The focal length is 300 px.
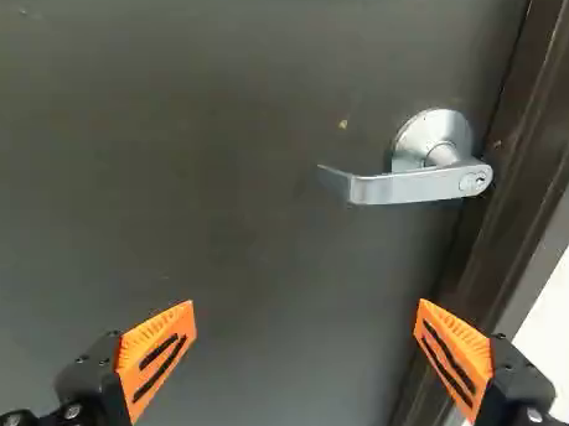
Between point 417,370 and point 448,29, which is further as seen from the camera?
point 417,370

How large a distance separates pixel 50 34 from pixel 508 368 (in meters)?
0.328

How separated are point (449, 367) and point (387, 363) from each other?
39.2 cm

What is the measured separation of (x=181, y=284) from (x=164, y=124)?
16.7 cm

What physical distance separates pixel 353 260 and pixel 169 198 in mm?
216

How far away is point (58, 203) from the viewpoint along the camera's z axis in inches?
10.49

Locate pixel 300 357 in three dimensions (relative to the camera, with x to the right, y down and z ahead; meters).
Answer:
(0.024, 0.214, 0.418)

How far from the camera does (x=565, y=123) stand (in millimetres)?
238

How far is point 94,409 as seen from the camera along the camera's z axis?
0.105 metres

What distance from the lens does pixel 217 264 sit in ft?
1.055

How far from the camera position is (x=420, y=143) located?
28.2 cm

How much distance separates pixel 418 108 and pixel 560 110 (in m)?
0.113

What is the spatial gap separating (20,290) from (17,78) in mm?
200

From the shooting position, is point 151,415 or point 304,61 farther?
point 151,415

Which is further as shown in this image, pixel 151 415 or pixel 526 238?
pixel 151 415

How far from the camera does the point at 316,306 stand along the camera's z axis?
37.7cm

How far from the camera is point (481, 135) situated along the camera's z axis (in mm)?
304

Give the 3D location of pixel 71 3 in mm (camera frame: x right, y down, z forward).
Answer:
(-140, -137, 210)

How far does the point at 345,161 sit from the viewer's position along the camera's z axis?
29.3 centimetres

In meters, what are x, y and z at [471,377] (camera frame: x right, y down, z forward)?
(0.079, 0.069, 0.114)

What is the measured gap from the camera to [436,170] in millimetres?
233
